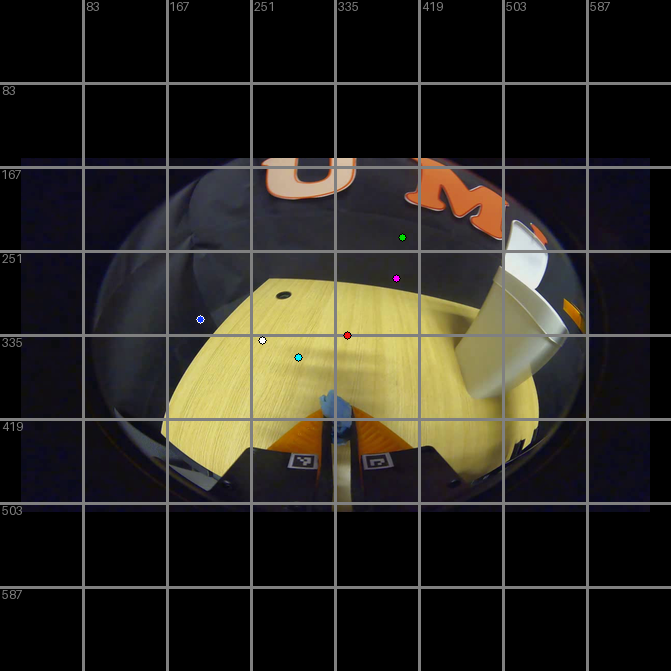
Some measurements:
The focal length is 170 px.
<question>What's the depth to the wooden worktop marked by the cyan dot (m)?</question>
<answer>Maybe 0.263m.</answer>
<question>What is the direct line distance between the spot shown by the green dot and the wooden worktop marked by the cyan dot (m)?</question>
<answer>0.372m or so.</answer>
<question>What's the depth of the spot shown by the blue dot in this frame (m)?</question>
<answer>That's 0.483m.</answer>
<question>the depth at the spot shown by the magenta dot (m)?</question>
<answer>0.398m.</answer>
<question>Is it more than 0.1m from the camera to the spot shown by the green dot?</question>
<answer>Yep.</answer>
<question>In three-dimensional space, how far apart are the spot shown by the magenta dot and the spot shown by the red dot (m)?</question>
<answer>Somewhere around 0.241m.</answer>
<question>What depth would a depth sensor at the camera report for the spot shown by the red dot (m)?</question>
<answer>It's about 0.305m away.</answer>
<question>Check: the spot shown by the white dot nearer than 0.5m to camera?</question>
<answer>Yep.</answer>
